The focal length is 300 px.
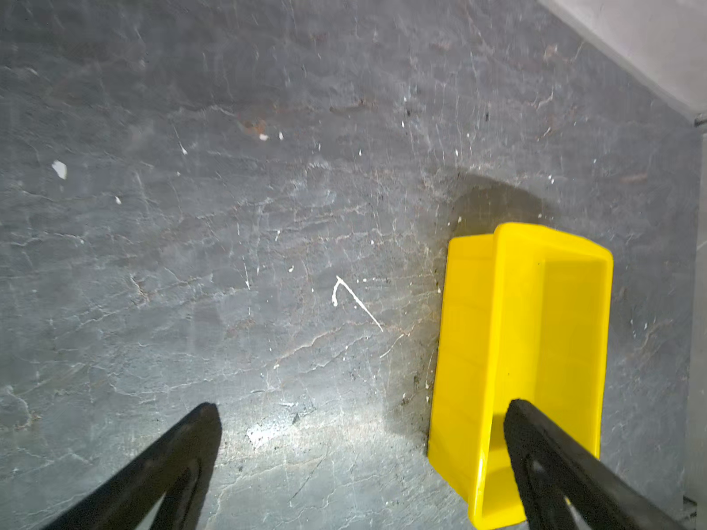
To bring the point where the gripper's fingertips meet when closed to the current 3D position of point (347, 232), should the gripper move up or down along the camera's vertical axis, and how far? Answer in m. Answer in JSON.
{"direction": "up", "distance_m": 0.075}

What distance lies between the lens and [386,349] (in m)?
0.290

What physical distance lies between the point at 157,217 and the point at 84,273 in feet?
0.178

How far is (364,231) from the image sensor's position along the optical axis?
0.276 metres

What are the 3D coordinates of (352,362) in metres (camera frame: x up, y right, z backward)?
(-0.084, 0.000, -0.277)

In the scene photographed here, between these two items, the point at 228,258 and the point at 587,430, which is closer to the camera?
the point at 228,258

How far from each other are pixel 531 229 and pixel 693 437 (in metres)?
0.667

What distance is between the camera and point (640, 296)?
0.475 m

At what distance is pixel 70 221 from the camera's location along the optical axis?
0.646 feet

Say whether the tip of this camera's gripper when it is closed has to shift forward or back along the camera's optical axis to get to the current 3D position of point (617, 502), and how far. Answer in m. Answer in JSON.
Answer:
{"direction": "back", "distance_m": 0.037}

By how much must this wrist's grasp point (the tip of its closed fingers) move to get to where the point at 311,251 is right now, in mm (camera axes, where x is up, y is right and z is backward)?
(59, -39, -162)

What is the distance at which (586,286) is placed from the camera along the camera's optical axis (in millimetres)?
326

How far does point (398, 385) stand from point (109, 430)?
0.746ft

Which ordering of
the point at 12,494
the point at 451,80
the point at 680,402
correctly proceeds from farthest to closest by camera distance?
the point at 680,402 > the point at 451,80 > the point at 12,494

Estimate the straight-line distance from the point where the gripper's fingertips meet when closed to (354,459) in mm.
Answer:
221

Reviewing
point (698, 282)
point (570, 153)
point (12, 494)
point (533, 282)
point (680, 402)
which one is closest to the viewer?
point (12, 494)

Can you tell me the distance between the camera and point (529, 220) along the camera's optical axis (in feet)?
1.199

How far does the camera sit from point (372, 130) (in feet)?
0.907

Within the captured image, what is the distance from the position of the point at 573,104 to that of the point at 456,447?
44.0 cm

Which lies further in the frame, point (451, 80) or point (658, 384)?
point (658, 384)

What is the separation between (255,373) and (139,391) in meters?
0.076

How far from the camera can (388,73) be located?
281mm

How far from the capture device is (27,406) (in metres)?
0.193

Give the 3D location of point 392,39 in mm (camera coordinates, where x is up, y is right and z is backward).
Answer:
(206, 39, -283)

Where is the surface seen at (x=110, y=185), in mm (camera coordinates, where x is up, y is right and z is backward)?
(50, -163, -204)

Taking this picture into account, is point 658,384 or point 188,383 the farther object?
point 658,384

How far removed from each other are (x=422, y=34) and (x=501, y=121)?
0.429 ft
